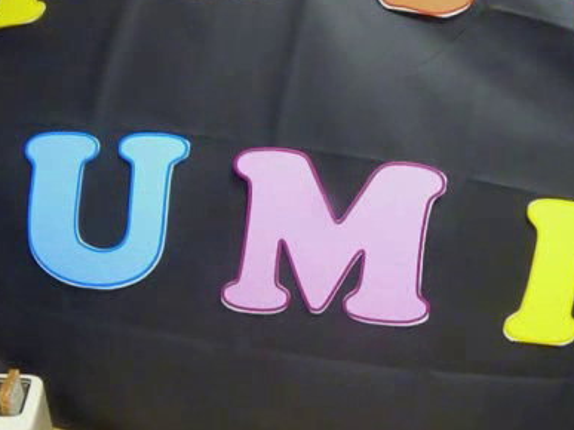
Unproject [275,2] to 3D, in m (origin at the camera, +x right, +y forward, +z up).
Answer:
(-0.035, 0.811, 0.446)

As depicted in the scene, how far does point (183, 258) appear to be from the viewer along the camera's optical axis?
811mm

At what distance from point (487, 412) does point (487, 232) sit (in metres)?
0.389

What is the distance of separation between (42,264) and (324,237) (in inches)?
20.57

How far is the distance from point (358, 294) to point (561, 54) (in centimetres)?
65.8

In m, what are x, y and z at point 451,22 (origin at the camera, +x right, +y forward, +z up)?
(0.285, 0.799, 0.417)

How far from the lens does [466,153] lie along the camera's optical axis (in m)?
0.790

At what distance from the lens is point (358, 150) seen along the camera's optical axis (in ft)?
2.623

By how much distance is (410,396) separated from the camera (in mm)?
780

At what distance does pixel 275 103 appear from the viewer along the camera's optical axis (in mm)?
808

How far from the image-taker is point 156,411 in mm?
806

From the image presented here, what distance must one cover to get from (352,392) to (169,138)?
1.945 feet

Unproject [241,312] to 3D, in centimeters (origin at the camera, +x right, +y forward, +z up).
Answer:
(-8.0, 80.3, -18.5)

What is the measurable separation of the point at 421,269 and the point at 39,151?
737mm

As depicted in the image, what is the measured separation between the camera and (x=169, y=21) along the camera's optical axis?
2.690ft

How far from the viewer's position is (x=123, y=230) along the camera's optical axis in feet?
2.680

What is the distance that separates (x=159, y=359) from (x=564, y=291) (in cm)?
75.0

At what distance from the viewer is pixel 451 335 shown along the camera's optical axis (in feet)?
2.563
